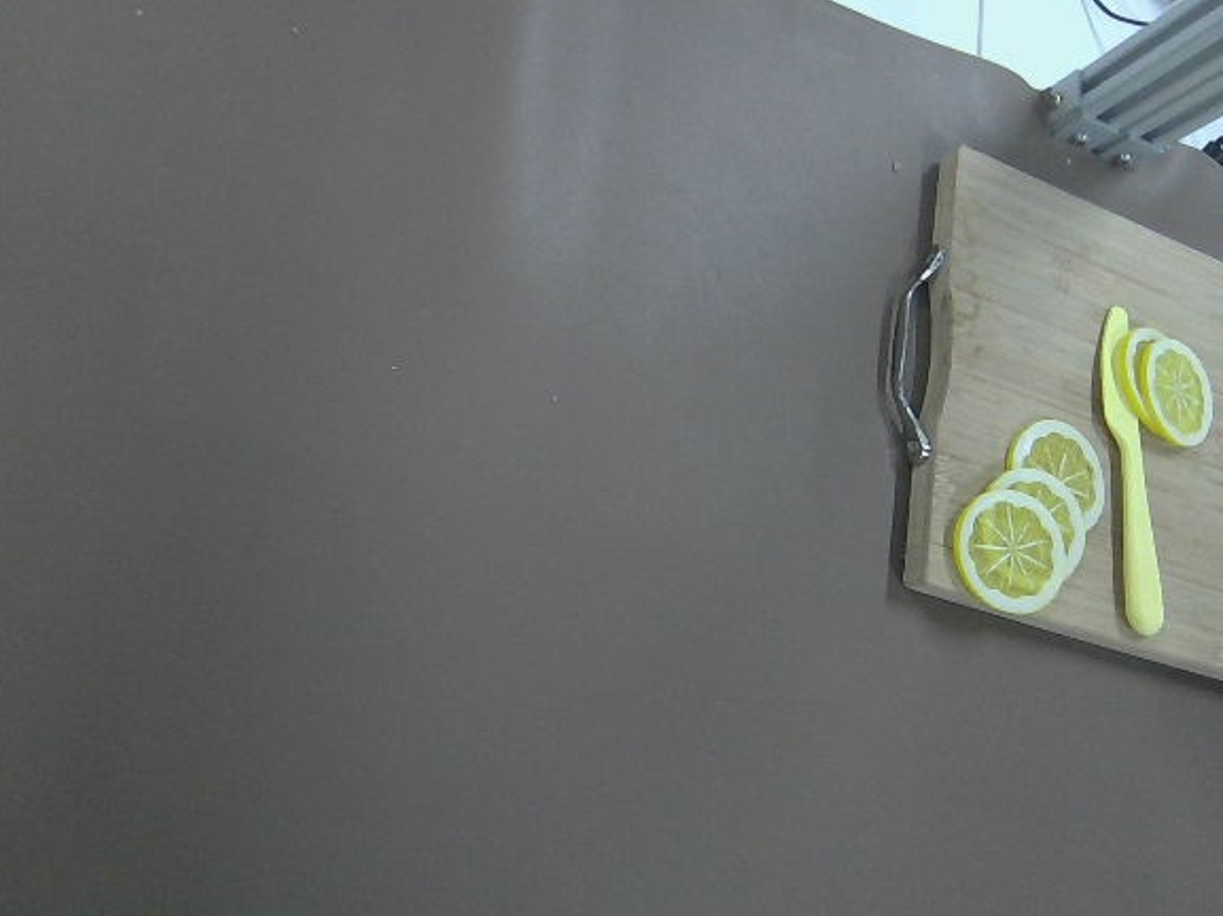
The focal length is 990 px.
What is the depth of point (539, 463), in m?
0.421
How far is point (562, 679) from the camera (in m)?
0.401
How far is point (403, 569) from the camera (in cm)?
39.1
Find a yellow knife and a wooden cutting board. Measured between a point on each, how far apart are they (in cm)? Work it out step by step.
Yellow knife: at (1141, 545), depth ≈ 48.8 cm
Wooden cutting board: at (1026, 285), depth ≈ 51.7 cm
Gap across the image ≈ 14.0 cm
Depth gap = 51.7 − 48.8 = 2.9 cm
Straight-line distance = √(gap across the image² + depth gap²) = √(14.0² + 2.9²) = 14.3 cm
